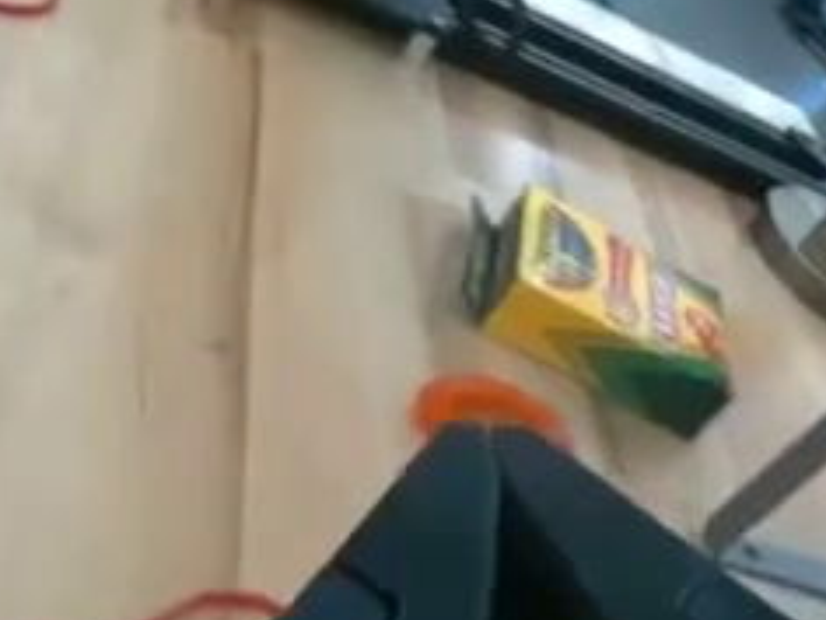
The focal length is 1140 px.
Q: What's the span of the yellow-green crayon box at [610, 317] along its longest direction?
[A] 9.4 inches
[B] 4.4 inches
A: [B] 4.4 inches
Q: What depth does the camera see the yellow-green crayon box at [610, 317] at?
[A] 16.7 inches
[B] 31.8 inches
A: [A] 16.7 inches
